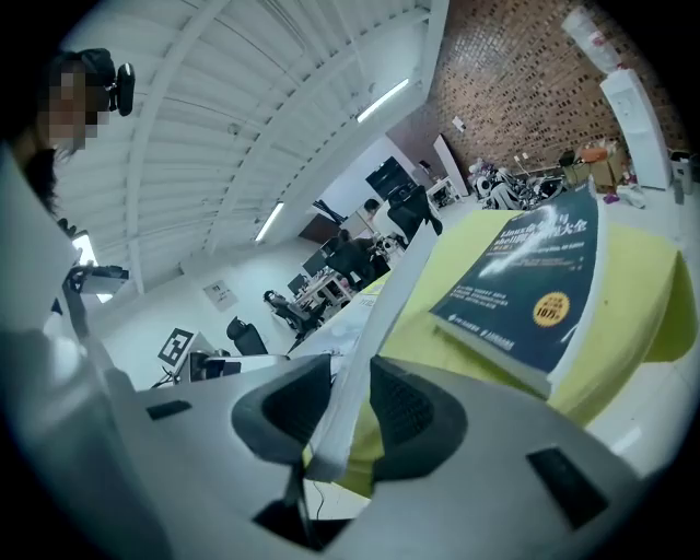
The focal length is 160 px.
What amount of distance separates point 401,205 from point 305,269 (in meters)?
2.698

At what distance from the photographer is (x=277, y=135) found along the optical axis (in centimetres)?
177.3

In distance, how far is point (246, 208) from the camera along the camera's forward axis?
121.12 inches

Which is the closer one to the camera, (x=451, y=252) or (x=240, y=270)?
(x=451, y=252)

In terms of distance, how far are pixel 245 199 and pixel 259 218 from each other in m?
0.475

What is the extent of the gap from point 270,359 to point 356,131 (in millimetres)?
4472

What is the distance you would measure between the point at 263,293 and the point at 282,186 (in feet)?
8.325

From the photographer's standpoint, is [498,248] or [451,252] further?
[451,252]

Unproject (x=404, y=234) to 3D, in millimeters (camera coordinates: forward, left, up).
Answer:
(2063, -701, 569)

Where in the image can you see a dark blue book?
(528, 286)

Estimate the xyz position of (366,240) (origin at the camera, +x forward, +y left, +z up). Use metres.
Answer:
(2.364, -0.243, 0.556)

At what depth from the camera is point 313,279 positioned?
3.677 meters

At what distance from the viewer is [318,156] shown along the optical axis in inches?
124.88

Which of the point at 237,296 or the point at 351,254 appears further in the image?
the point at 237,296

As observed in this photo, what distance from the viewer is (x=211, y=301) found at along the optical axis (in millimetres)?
2630

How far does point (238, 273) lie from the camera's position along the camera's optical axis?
3.425m

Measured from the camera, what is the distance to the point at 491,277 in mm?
181

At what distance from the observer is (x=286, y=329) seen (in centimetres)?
358.1
